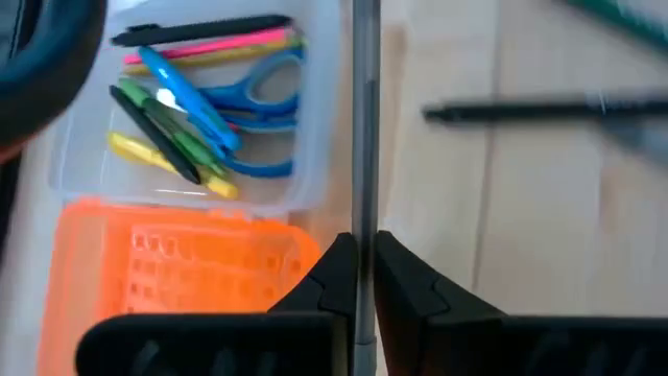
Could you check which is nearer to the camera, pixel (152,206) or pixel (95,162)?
pixel (152,206)
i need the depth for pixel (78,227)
248 millimeters
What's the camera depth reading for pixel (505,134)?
148 millimeters
